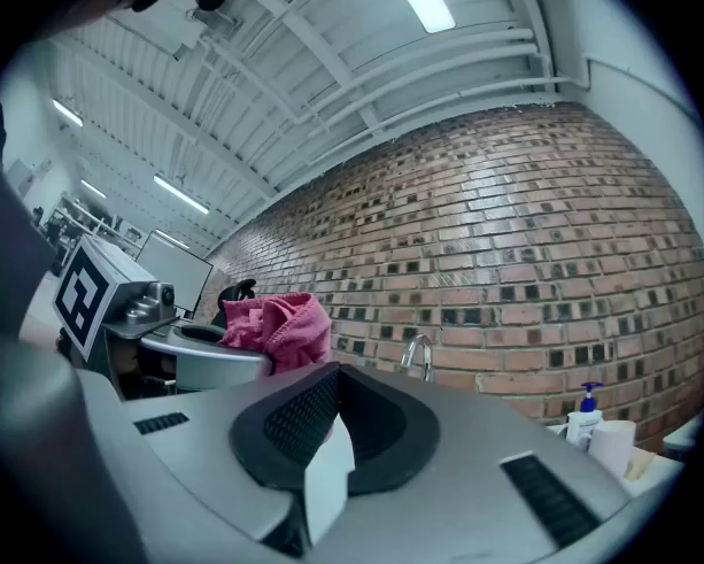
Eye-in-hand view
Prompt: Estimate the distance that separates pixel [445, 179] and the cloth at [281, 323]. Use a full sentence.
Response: Pixel [445, 179] and the cloth at [281, 323] sit about 88.3 centimeters from each other.

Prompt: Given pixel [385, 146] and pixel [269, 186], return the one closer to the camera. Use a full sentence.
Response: Out of pixel [385, 146] and pixel [269, 186], closest to the camera is pixel [385, 146].

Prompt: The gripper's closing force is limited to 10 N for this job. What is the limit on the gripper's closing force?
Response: 10 N

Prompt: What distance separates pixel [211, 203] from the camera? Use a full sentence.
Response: From the look of it, pixel [211, 203] is 244.3 centimeters from the camera.

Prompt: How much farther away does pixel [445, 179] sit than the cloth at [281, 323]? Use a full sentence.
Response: The depth gap between the cloth at [281, 323] and the farther pixel [445, 179] is 54.3 centimeters.

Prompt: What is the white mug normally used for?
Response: It is normally used for drinking beverages such as coffee or tea.

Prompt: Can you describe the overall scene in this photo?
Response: The view is a wide fisheye shot of an indoor space with a brick wall and a white ceiling with exposed pipes and strip lights. A grey gripper with dark, textured fingers fills the foreground. Beyond it are a pink cloth, a curved metal faucet, a pump bottle and a white mug, with a black-and-white square marker on the left.

